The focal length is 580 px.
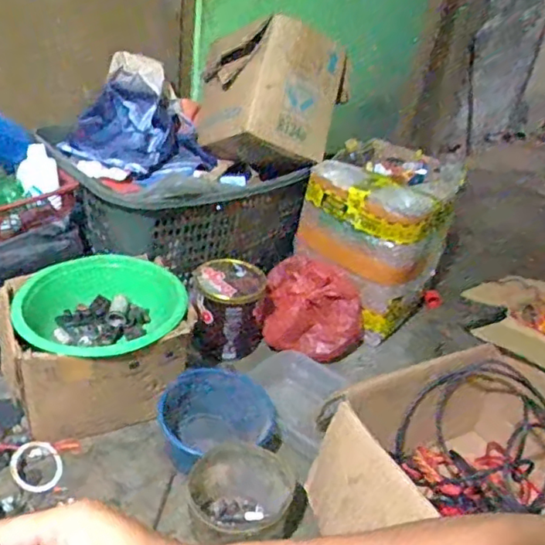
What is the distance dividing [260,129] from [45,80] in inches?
18.70

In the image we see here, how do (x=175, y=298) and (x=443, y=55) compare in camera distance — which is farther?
(x=443, y=55)

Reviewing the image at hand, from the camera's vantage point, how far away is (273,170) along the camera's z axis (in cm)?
125.3

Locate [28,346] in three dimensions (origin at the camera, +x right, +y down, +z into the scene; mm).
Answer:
(-364, 111, 858)

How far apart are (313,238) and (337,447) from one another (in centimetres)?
56.7

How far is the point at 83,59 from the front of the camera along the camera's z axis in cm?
125.4

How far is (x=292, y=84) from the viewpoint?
3.787 feet

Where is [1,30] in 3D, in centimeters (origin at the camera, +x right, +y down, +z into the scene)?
(-53.8, -48.0, 114.0)

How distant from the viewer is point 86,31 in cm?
123.6

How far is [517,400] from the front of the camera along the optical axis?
947 millimetres

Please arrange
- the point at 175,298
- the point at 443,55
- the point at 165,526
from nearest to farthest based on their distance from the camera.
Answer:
the point at 165,526 → the point at 175,298 → the point at 443,55

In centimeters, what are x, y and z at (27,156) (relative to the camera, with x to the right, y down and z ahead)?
(-46.5, -22.0, 109.2)

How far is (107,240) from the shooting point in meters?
1.135

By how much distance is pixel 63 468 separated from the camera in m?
0.906

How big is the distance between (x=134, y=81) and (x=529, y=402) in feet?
3.338

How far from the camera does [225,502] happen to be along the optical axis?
2.961 ft

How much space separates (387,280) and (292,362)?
0.903ft

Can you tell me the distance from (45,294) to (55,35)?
571 millimetres

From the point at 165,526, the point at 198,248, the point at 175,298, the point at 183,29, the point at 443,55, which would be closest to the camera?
the point at 165,526

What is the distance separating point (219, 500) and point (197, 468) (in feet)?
0.201

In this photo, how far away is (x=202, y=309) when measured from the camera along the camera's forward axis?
115.4cm

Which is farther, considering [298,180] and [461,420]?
[298,180]
